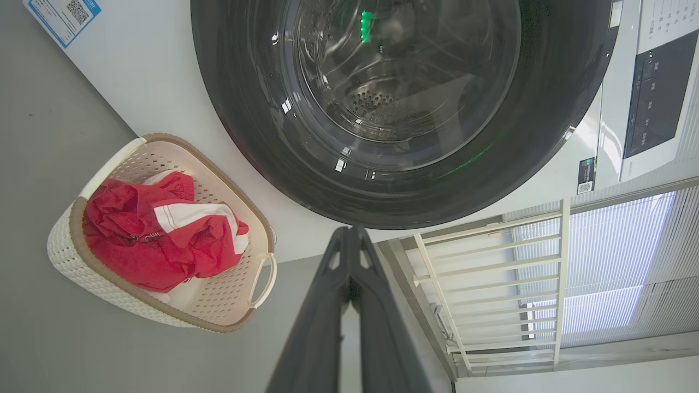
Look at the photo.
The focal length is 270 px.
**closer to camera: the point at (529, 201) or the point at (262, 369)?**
the point at (529, 201)

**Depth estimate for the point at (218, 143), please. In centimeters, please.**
about 48.0 cm

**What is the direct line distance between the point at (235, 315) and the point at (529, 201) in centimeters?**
about 60.4 cm

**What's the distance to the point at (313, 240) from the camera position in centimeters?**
about 54.9 cm

